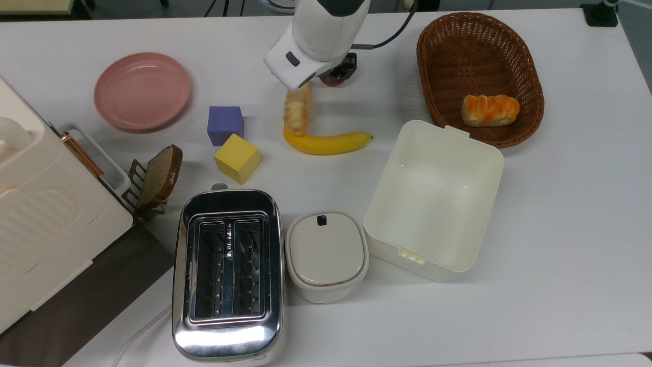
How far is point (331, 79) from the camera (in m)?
0.804
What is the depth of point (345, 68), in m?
0.753
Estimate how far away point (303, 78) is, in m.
0.625
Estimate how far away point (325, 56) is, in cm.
60.7
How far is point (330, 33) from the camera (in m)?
0.534
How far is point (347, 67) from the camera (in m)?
0.754
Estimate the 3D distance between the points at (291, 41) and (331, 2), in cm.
13.9
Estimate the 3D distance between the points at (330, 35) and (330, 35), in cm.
0.2
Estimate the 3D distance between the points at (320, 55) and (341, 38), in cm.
6.0
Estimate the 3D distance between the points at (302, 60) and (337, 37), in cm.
8.9
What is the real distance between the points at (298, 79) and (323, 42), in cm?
8.2
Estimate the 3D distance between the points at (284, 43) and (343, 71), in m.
0.190
